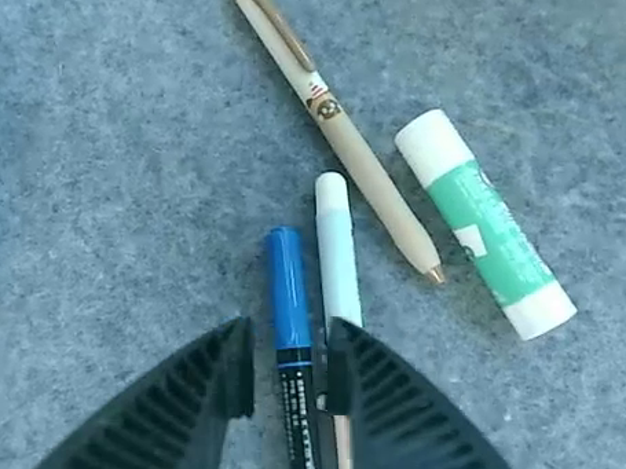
The straight-line distance between the stubby green-and-white glue stick at pixel 484,226 and the blue marker at pixel 286,288 is 3 in.
From the viewpoint of this photo, the blue marker at pixel 286,288 is 8 in away.
The white pen at pixel 337,240 has a depth from the camera of 8 in.
In camera coordinates, pixel 303,256 has a depth of 8 in.
The distance from the camera to the slim beige pen at pixel 330,120 is 9 in.
